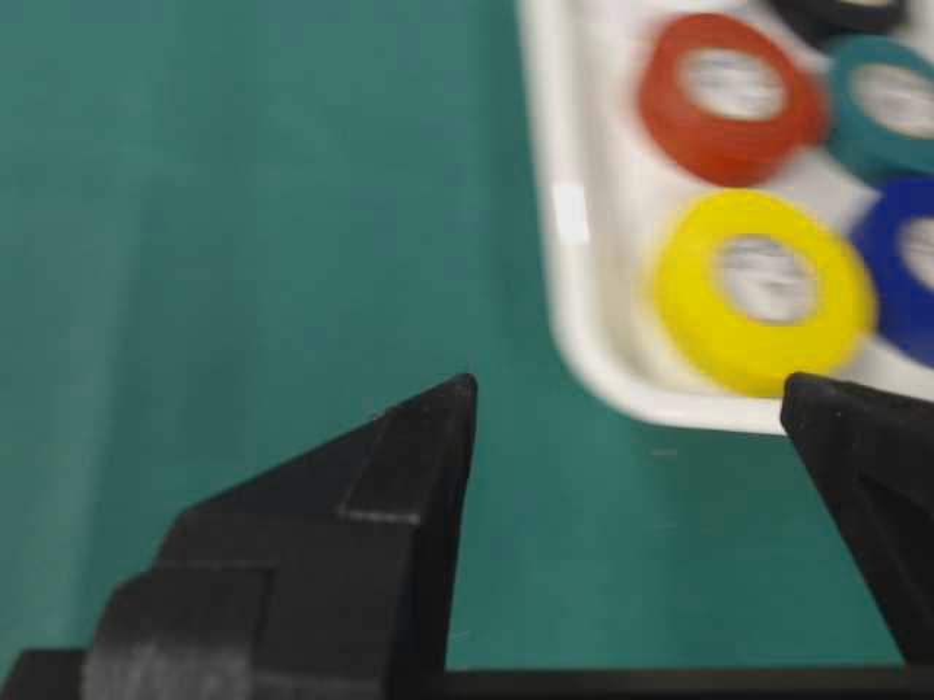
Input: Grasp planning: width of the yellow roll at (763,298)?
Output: 72mm
